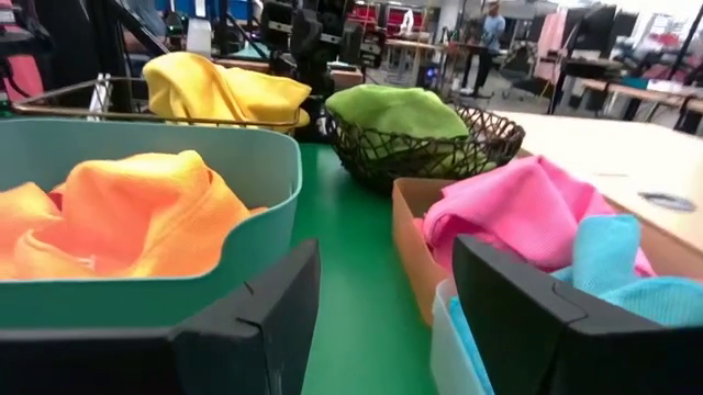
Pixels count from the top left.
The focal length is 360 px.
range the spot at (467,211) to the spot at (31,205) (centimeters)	35.3
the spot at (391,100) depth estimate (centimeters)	46.4
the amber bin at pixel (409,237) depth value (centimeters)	36.0
